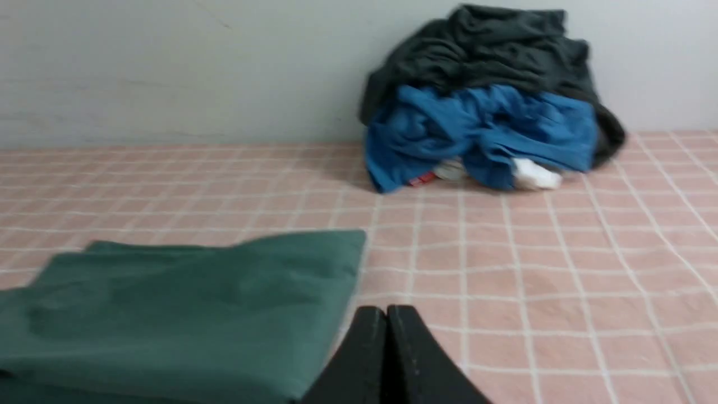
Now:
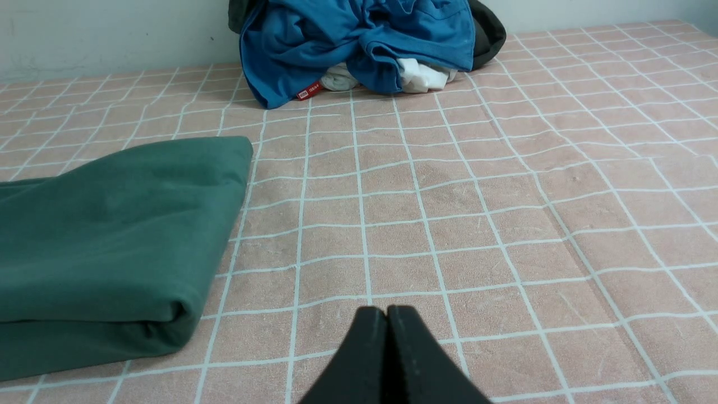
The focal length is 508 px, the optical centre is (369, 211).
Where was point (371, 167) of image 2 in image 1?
[476, 267]
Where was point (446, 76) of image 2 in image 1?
[560, 177]
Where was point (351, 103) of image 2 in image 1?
[461, 194]
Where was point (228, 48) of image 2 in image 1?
[352, 129]
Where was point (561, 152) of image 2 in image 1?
[676, 274]
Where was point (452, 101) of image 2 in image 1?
[563, 202]
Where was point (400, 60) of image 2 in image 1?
[515, 160]
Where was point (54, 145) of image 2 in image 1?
[195, 211]
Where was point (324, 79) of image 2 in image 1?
[437, 169]
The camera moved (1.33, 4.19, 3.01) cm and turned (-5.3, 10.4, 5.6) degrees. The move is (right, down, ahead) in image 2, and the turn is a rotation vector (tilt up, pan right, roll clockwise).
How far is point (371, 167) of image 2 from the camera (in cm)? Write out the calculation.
Same point in image 1: (476, 267)
Lens distortion: small
Corrected for the turn = (476, 267) rotated by (5.3, -10.4, -5.6) degrees = (385, 213)
Parallax in y = 213 − 167 = 46 px
Pixels from centre = 213 − 211 = 2 px
Depth = (focal length × move down − pixels from centre × move ahead) ÷ parallax = (508 × 4.19 − 2 × 3.01) ÷ 46 = (2128.52 − 6.02) ÷ 46 = 2122.5 ÷ 46 = 46.1 cm
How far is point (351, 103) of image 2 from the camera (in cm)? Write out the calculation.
Same point in image 1: (461, 194)
Lens distortion: small
Corrected for the turn = (461, 194) rotated by (5.3, -10.4, -5.6) degrees = (364, 143)
Parallax in y = 143 − 103 = 40 px
Pixels from centre = 143 − 211 = -68 px
Depth = (focal length × move down − pixels from centre × move ahead) ÷ parallax = (508 × 4.19 − (-68) × 3.01) ÷ 40 = (2128.52 − (-204.68)) ÷ 40 = 2333.2 ÷ 40 = 58.3 cm
